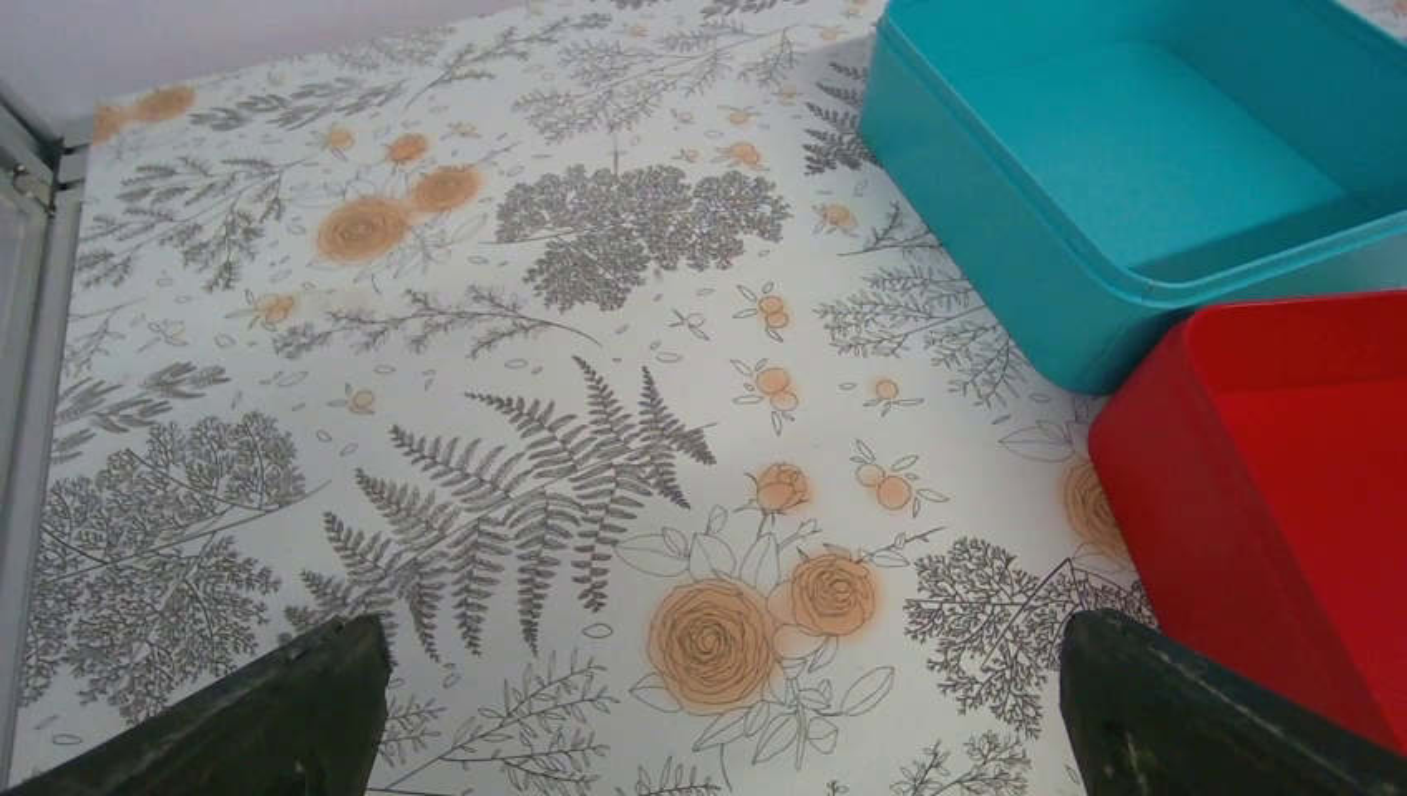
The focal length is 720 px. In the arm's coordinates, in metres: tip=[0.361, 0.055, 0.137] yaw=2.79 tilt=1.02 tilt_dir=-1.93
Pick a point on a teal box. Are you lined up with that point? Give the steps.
Teal box: at (1140, 150)
Spot straight below the gripper: (725, 770)
Error right in the image ≈ 0.202 m
Error up in the image ≈ 0.259 m
Image right, in the arm's axes = (cos(yaw), sin(yaw)) = (cos(2.79), sin(2.79)) = (-0.939, 0.344)
Image up, in the arm's axes = (-sin(yaw), cos(yaw)) = (-0.344, -0.939)
Move = error right · image right + error up · image up = 0.202 · (-0.939, 0.344) + 0.259 · (-0.344, -0.939) = (-0.279, -0.174) m
New position = tip + move = (0.361, 0.055) + (-0.279, -0.174) = (0.082, -0.119) m
Distance to move = √((-0.279)² + (-0.174)²) = 0.329 m
Lined up (within 0.02 m)? 0.329 ≥ 0.02, so no
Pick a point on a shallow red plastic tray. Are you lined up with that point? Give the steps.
Shallow red plastic tray: at (1253, 418)
Spot straight below the gripper: (725, 770)
Error right in the image ≈ 0.193 m
Error up in the image ≈ 0.111 m
Image right, in the arm's axes = (cos(yaw), sin(yaw)) = (cos(2.79), sin(2.79)) = (-0.939, 0.344)
Image up, in the arm's axes = (-sin(yaw), cos(yaw)) = (-0.344, -0.939)
Move = error right · image right + error up · image up = 0.193 · (-0.939, 0.344) + 0.111 · (-0.344, -0.939) = (-0.219, -0.038) m
New position = tip + move = (0.361, 0.055) + (-0.219, -0.038) = (0.142, 0.017) m
Distance to move = √((-0.219)² + (-0.038)²) = 0.222 m
Lined up (within 0.02 m)? 0.222 ≥ 0.02, so no
